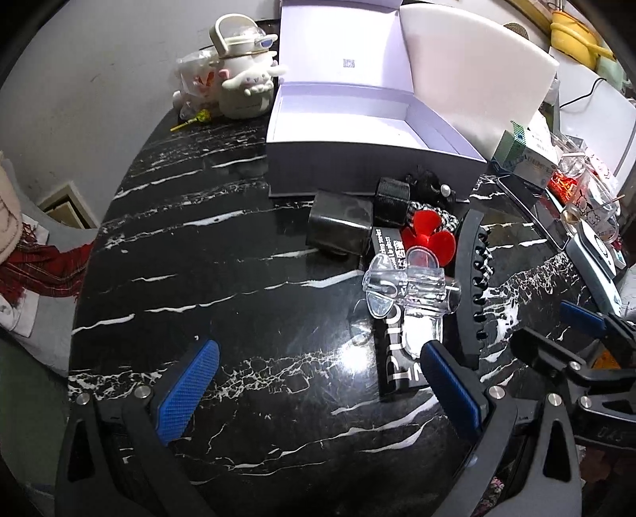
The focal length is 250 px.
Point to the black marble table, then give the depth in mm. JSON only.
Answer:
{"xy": [223, 255], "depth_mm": 185}

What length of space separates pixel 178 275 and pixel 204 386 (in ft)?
0.376

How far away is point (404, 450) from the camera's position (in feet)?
0.361

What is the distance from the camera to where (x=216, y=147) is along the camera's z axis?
0.286 metres

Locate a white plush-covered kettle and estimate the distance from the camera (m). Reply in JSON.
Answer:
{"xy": [247, 80], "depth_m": 0.260}

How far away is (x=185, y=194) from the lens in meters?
0.228

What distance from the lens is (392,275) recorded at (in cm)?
13.5

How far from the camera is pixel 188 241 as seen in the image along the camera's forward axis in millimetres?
192

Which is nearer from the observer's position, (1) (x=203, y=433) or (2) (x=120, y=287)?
(1) (x=203, y=433)

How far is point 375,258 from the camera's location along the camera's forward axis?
6.38 inches

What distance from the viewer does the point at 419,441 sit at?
0.112 meters

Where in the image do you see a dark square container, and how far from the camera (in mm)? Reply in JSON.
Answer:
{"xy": [340, 225], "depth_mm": 161}

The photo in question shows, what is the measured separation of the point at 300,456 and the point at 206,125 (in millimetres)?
460

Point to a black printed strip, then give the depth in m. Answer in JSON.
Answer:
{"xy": [398, 358], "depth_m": 0.125}

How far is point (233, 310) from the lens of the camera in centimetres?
15.9

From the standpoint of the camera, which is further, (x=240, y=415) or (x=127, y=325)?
(x=127, y=325)

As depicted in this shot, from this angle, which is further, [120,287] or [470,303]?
[120,287]

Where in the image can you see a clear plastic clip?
[410,286]

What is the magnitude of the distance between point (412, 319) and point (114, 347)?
8.53 inches

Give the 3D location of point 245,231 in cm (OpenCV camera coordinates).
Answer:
(-6.0, -3.2, 19.9)

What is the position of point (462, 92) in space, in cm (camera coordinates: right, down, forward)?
(22.9, -27.9, 25.7)

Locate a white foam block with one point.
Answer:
(477,72)

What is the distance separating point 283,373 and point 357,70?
1.393 feet
